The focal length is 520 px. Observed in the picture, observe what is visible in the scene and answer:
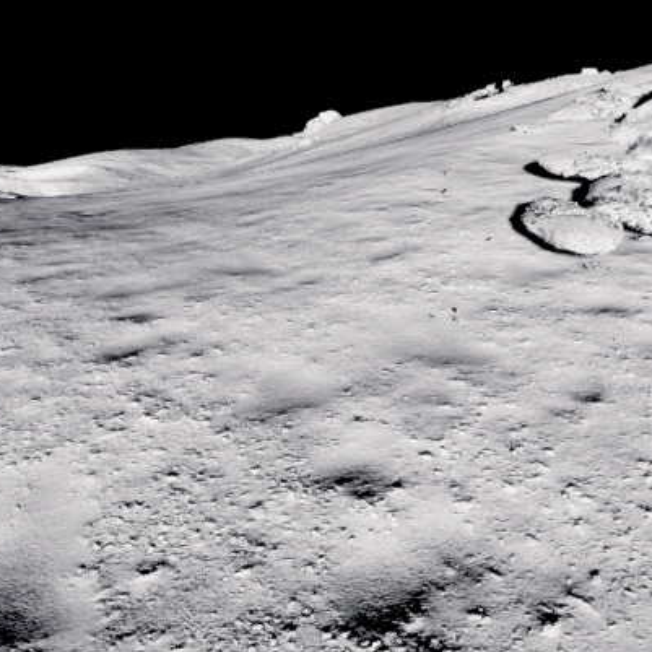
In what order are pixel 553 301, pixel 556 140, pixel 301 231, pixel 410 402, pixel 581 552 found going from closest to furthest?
pixel 581 552
pixel 410 402
pixel 553 301
pixel 301 231
pixel 556 140

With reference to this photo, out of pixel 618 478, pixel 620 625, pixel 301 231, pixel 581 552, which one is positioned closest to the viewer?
pixel 620 625

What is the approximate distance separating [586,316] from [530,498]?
10.6ft

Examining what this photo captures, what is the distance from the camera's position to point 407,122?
167 feet

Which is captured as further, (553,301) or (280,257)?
(280,257)

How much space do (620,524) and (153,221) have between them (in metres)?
12.6

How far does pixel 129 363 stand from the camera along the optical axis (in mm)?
5689

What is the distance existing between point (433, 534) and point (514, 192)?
873 cm

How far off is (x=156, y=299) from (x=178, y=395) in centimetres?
276

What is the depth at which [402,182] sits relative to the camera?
12.0 metres

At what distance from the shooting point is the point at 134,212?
51.2ft

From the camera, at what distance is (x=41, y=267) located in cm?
973

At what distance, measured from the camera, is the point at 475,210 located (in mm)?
9579

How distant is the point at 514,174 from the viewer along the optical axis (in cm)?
1167

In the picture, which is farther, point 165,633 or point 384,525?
point 384,525

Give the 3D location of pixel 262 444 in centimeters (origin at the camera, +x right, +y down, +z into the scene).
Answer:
(-50, 97, 429)

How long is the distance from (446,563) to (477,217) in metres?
7.30

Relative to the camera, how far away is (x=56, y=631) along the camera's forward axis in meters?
2.96

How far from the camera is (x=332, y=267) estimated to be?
26.2 ft

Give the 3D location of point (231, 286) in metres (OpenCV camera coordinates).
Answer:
(-1.34, -0.57, 7.66)

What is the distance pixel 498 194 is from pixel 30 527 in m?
9.58

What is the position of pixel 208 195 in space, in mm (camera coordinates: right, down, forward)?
(-3593, -4068, 16631)

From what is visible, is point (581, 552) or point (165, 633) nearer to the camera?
point (165, 633)
